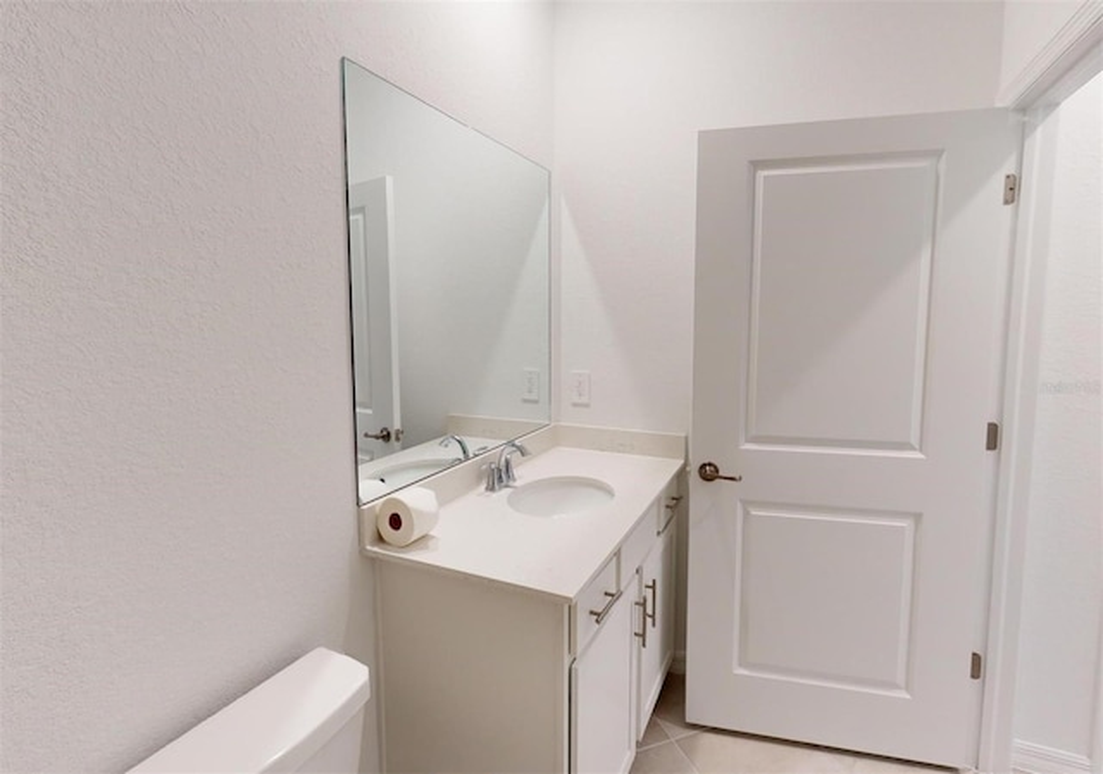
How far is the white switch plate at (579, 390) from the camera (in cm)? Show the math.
Endpoints: (580, 370), (580, 406)
Actual size ≈ 14.5 cm
Size in pixels = 406 - 370 = 36 px
Focal length ≈ 600 px
Depth = focal length * actual size / size in pixels = 600 * 14.5 / 36 = 241.7 cm
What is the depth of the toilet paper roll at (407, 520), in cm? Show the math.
Endpoints: (376, 516), (438, 516)
Actual size ≈ 14.3 cm
Size in pixels = 438 - 376 = 62 px
Depth = focal length * actual size / size in pixels = 600 * 14.3 / 62 = 138.4 cm
